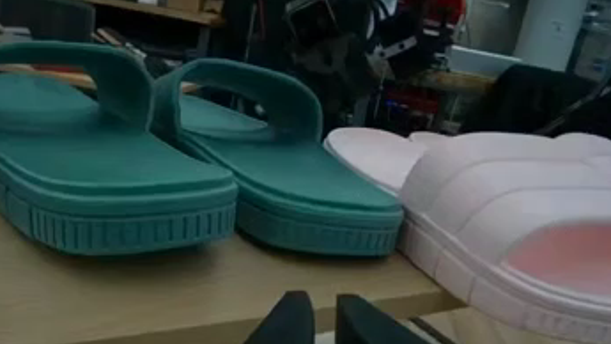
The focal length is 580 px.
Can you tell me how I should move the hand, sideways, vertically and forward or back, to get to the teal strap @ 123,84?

Left by 9.3 cm, up by 2.0 cm and forward by 22.9 cm

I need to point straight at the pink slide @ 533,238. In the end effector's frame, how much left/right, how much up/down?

Right by 9.0 cm and down by 2.4 cm

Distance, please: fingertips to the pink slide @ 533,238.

~14.3 cm

